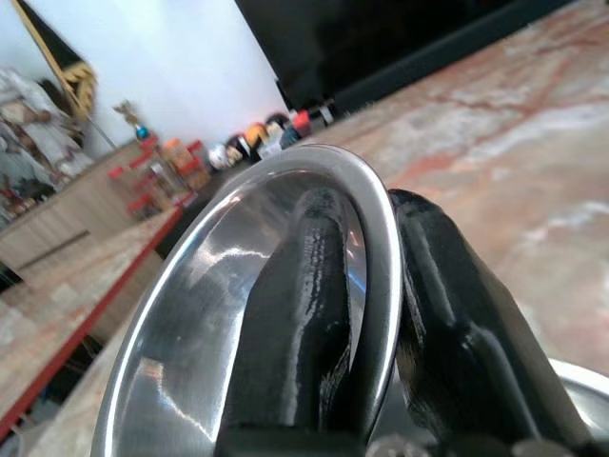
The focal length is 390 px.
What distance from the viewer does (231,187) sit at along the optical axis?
16.2 cm

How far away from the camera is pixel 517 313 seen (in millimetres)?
63

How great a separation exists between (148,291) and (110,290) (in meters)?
0.625

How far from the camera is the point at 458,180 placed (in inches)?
14.61

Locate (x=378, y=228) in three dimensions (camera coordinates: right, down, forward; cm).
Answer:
(1.5, 0.1, 8.0)

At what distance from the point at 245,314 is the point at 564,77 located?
501 mm

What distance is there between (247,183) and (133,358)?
0.083 metres

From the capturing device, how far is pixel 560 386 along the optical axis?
0.198 feet

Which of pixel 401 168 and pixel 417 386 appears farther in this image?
pixel 401 168

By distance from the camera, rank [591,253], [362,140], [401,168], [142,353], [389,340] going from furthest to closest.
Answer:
[362,140]
[401,168]
[591,253]
[142,353]
[389,340]

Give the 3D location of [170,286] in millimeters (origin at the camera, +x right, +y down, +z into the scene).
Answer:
(-57, 26, 165)

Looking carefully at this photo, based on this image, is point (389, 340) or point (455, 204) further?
point (455, 204)

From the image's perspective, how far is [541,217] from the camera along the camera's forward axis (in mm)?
275

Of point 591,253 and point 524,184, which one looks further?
point 524,184

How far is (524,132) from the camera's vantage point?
0.376 metres

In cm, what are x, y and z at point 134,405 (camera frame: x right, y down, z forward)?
(-6.4, 6.8, 14.5)

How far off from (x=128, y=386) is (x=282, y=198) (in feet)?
0.305

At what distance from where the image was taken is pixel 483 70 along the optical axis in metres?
0.584

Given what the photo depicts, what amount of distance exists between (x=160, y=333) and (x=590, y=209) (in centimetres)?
27.5

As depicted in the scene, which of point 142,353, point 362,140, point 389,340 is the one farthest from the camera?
point 362,140

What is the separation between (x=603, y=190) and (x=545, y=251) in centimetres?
6.6

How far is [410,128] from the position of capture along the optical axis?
55.2cm

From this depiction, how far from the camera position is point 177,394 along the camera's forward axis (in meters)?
0.152
